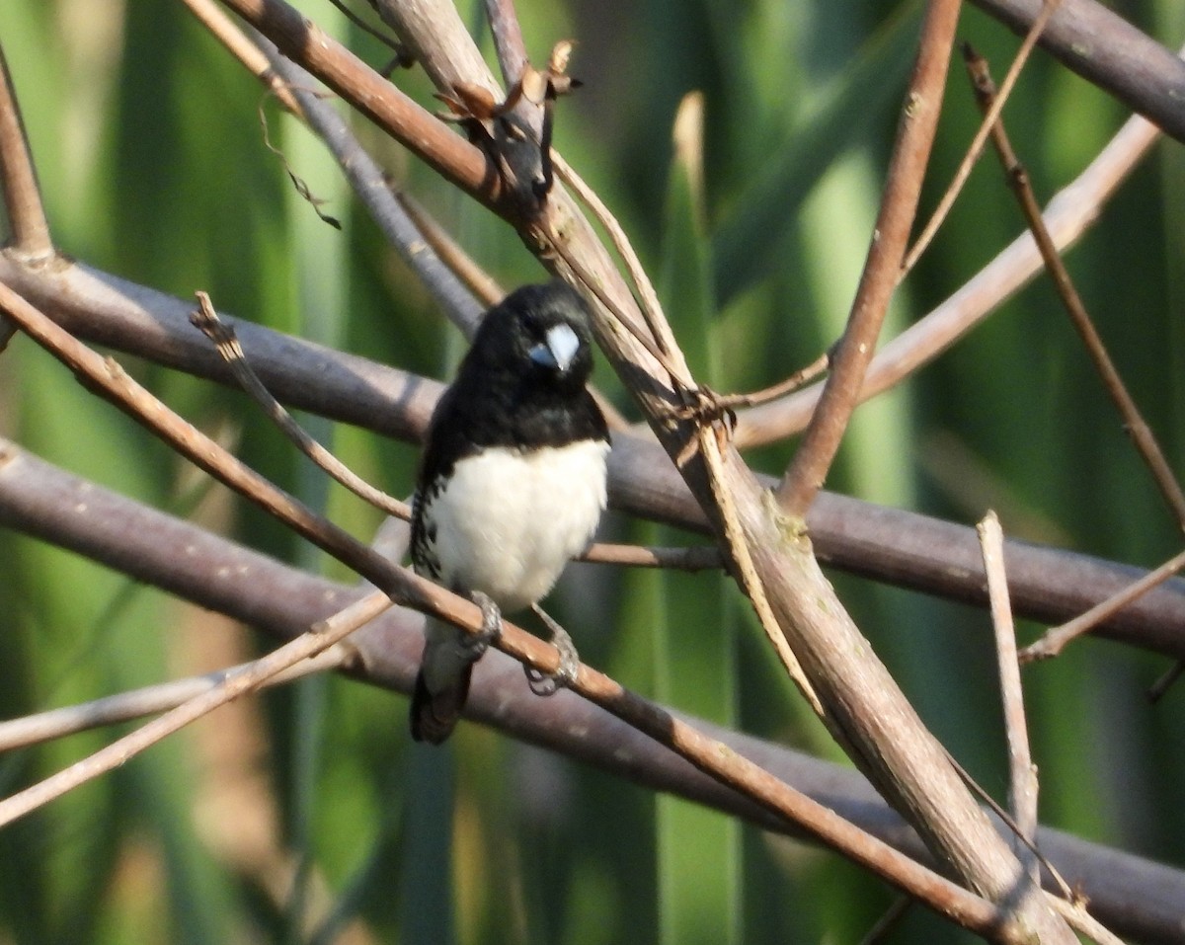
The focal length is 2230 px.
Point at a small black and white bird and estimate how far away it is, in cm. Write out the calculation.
Pixel: (508, 485)
Edges: (439, 741), (557, 282)
Span in the image = sqrt((557 - 439)**2 + (741 - 282)**2) = 474 px
Real span ~ 9.8 cm
Depth = focal length * real span / span in the image = 2230 * 9.8 / 474 = 46.1 cm
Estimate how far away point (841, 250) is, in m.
0.531
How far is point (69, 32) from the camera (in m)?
0.565
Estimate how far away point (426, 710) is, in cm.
47.0
